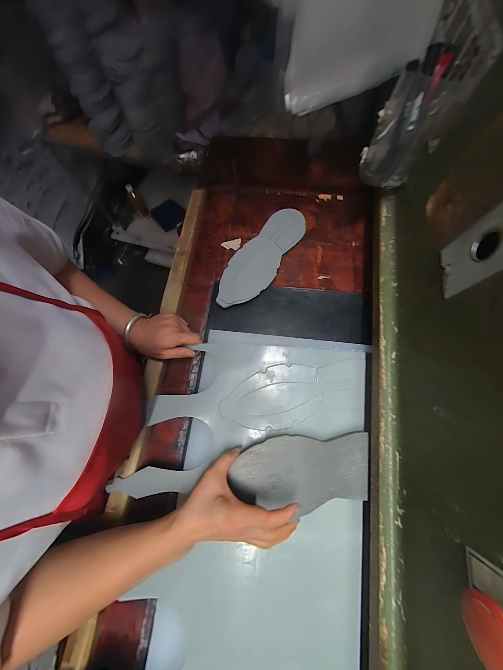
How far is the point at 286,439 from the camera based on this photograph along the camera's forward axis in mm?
332

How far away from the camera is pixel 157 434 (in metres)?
0.396

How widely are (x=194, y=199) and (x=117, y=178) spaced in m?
0.975

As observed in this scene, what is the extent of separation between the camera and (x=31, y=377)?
19.5 cm

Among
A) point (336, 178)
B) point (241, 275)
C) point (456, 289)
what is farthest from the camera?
point (336, 178)

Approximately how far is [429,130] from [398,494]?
47.7cm

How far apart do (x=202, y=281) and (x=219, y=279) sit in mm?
35

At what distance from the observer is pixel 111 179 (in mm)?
1148

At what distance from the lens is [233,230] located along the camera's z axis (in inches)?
19.89

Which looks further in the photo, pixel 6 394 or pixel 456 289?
pixel 456 289

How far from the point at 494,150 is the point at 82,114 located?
120.0 centimetres

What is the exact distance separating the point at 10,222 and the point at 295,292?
15.65 inches

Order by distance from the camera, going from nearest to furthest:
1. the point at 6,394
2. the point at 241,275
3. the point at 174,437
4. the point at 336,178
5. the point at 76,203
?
the point at 6,394 → the point at 174,437 → the point at 241,275 → the point at 336,178 → the point at 76,203

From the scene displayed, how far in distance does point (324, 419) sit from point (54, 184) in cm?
157.7

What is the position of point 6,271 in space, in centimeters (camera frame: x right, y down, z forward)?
(-20.9, -5.4, 19.3)

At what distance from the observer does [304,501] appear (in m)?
0.303

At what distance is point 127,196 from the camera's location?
1.188 metres

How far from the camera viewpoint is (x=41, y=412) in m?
0.195

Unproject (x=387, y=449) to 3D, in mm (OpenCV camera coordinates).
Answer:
(176, 149, 284)

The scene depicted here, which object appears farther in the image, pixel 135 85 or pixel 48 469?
pixel 135 85

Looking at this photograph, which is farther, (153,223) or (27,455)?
(153,223)

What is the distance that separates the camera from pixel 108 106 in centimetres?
67.8

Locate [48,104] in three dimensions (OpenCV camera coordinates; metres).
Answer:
(-0.775, -0.881, 0.861)
